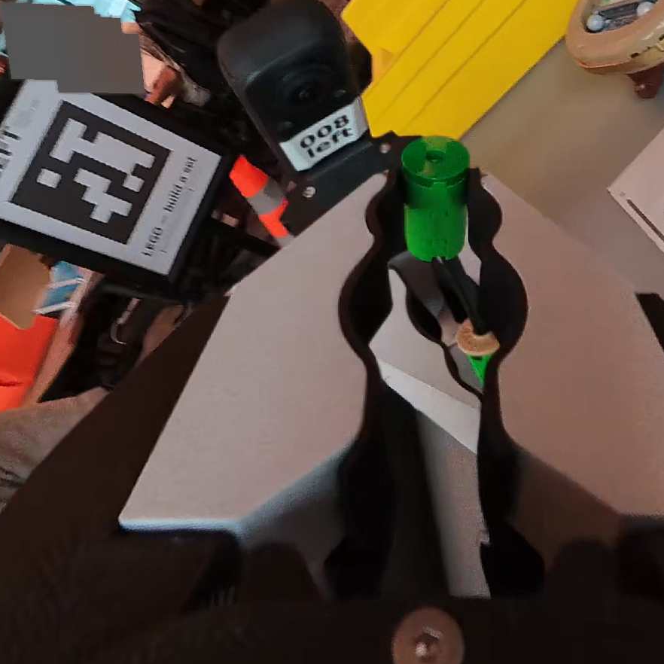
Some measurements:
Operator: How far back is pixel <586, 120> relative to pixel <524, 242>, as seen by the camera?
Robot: 11 in
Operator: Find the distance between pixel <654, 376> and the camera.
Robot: 3 in
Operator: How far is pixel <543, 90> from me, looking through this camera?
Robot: 17 in
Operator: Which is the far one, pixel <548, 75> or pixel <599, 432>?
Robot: pixel <548, 75>
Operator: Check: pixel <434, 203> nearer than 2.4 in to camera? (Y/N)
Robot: N
